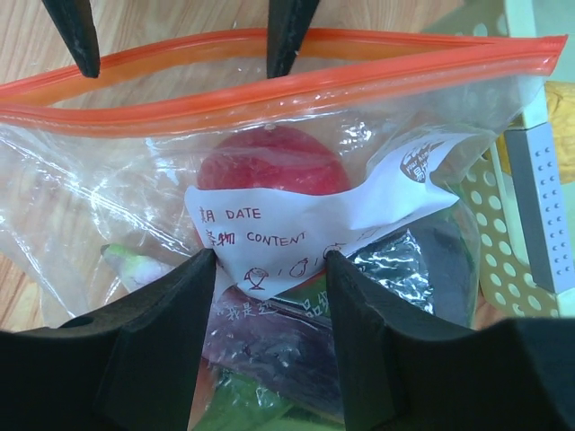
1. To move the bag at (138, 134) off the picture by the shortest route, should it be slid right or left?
left
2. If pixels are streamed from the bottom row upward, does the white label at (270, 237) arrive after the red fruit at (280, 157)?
no
